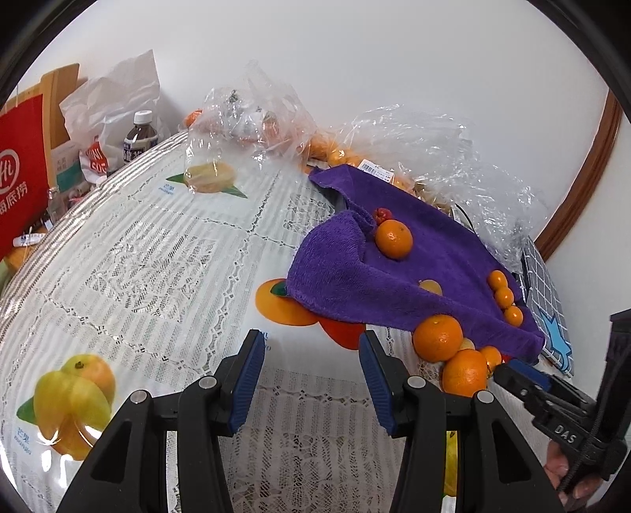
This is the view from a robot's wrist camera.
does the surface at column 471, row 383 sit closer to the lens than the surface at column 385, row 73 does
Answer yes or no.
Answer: yes
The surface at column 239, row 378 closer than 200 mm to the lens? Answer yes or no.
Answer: yes
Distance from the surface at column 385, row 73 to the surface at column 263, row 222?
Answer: 399 mm
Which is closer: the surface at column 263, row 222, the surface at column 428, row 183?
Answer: the surface at column 263, row 222
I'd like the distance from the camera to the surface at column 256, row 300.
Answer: 154 mm
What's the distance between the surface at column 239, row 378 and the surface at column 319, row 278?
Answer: 94 mm
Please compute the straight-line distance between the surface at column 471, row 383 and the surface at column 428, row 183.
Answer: 375 mm
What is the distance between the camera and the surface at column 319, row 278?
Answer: 161 mm
